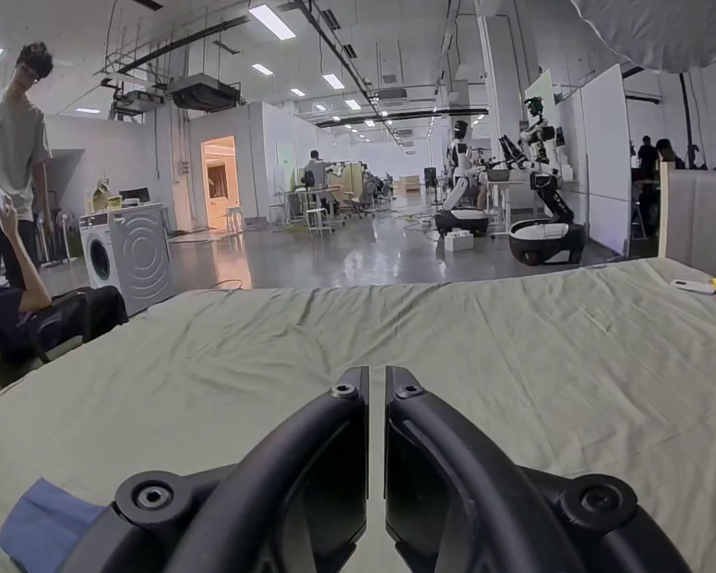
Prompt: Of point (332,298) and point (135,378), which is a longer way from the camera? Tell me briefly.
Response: Point (332,298) lies farther out.

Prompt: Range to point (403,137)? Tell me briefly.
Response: Maybe 6.6 m.

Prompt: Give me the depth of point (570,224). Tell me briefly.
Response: The depth is 2.3 m.

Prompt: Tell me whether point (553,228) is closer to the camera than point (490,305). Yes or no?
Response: No.

